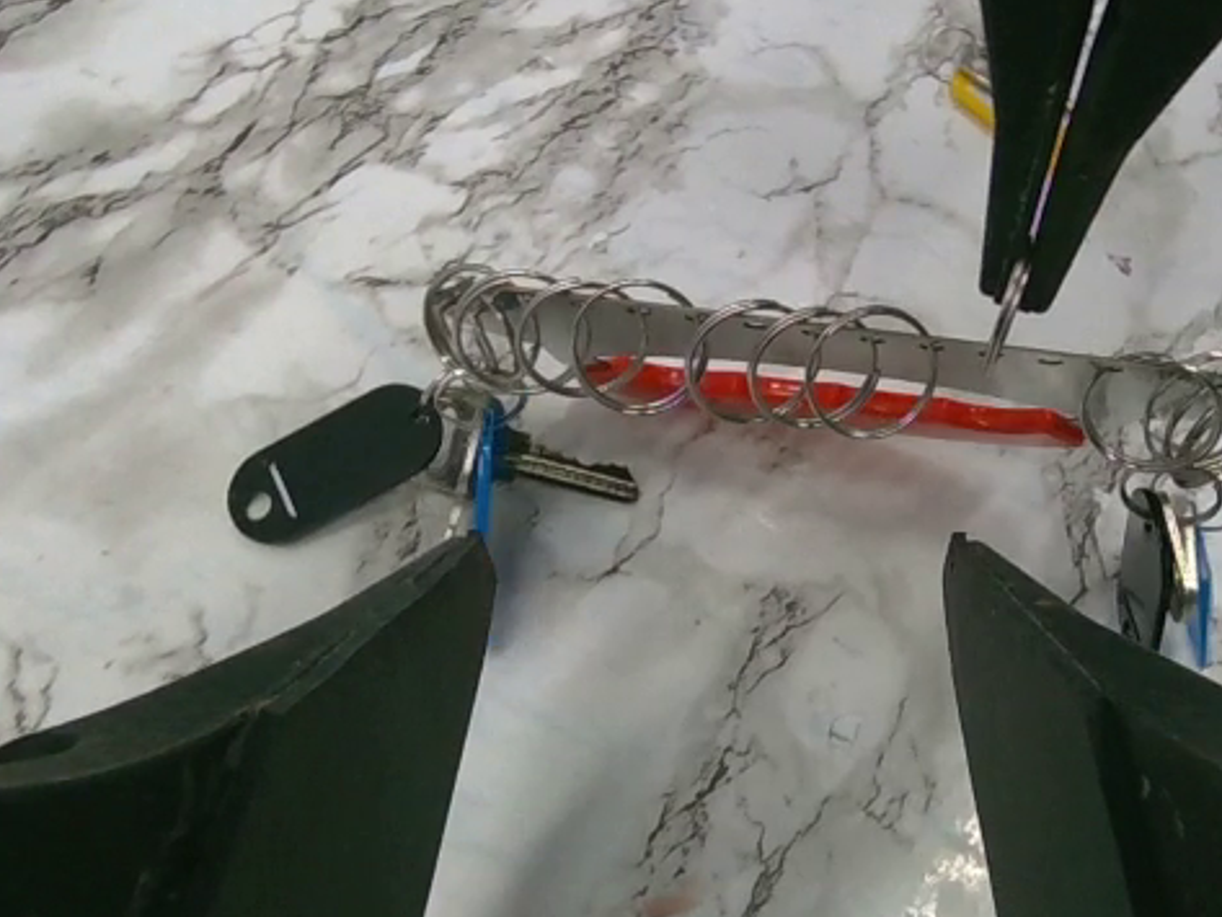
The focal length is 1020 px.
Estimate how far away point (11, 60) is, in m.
0.263
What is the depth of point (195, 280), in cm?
24.2
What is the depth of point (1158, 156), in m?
0.332
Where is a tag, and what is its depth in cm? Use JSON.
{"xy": [375, 443], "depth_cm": 21.5}
